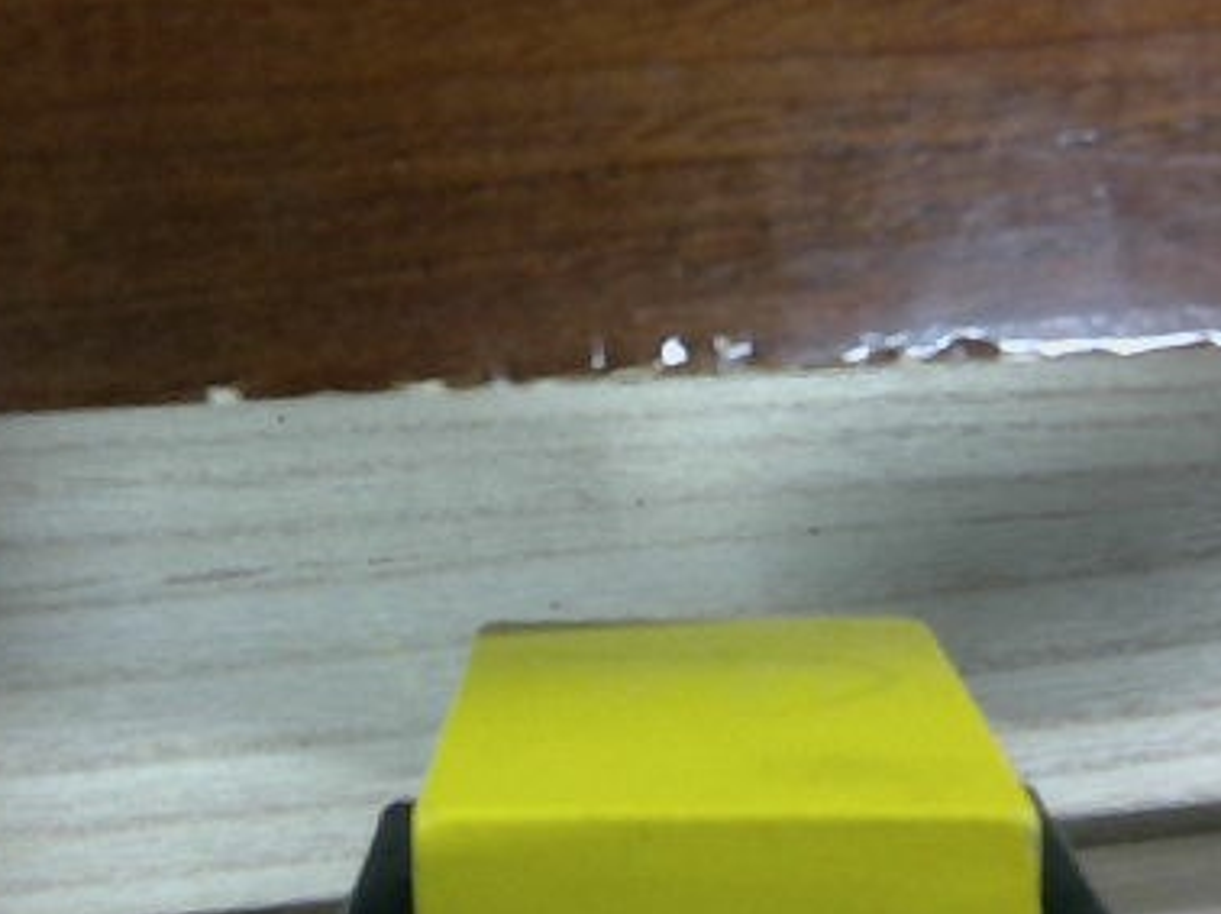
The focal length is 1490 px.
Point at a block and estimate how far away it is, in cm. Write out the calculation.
Pixel: (728, 860)
Edge pixels: (415, 862), (1038, 862)
Span in the image = 1038 - 415 = 623 px
True span ≈ 5.0 cm
Depth = focal length · true span / span in the image = 1490 · 5.0 / 623 = 12.0 cm
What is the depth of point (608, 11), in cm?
13.8
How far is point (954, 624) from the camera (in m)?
0.237
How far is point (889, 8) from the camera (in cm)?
14.1
